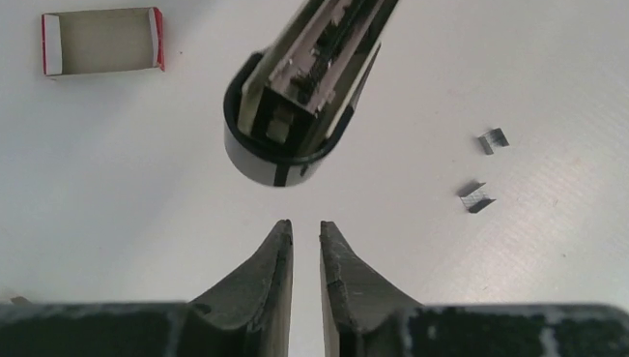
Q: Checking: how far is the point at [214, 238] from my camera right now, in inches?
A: Roughly 9.9 inches.
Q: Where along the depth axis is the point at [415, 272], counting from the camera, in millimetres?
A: Roughly 259 millimetres.
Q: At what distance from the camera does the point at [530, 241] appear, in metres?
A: Roughly 0.267 metres.
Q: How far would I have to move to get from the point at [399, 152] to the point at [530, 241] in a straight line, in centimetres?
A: Roughly 10.3 centimetres.
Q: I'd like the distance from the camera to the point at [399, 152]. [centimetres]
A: Roughly 26.4 centimetres.
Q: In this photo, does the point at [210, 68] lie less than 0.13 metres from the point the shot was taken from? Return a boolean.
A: False
